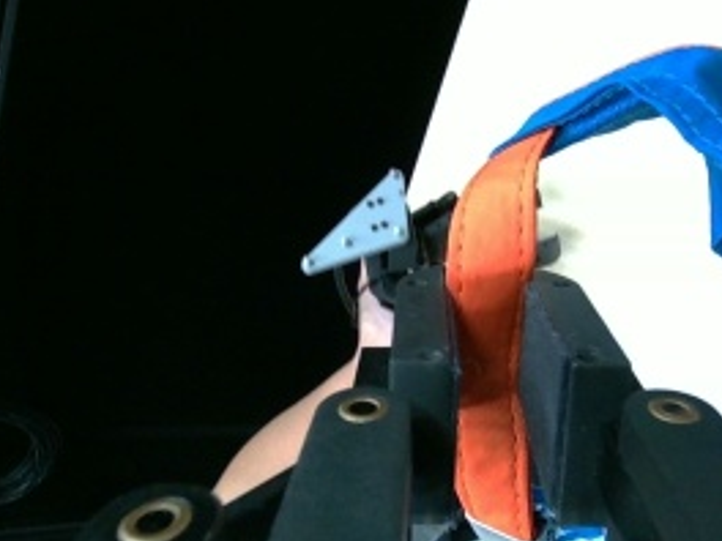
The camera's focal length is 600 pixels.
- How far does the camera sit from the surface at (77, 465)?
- 132 centimetres
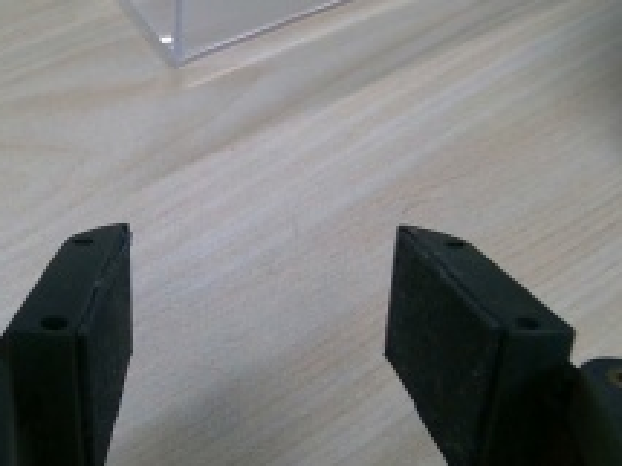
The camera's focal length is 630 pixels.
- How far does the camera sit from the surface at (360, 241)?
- 16 centimetres
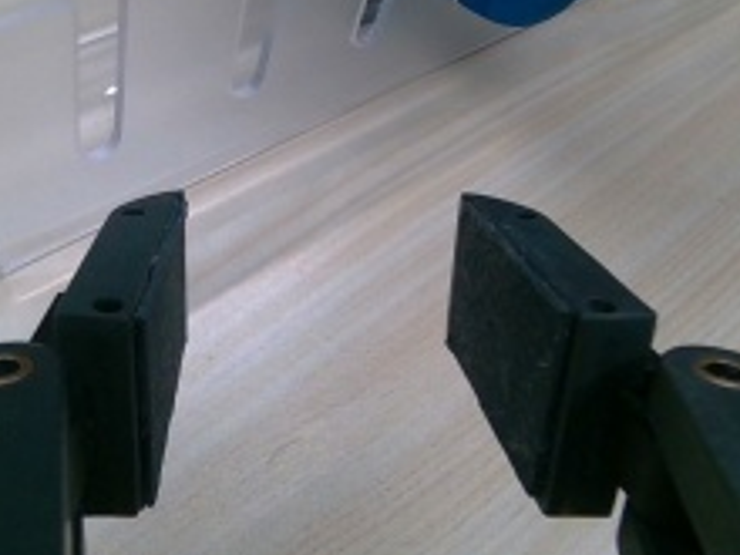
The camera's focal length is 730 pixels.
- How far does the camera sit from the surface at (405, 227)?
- 20 centimetres
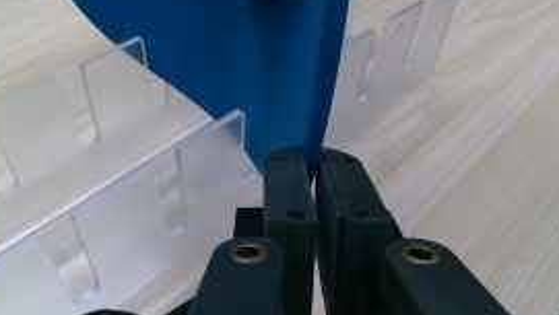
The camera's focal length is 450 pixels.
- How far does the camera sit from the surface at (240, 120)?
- 16 centimetres
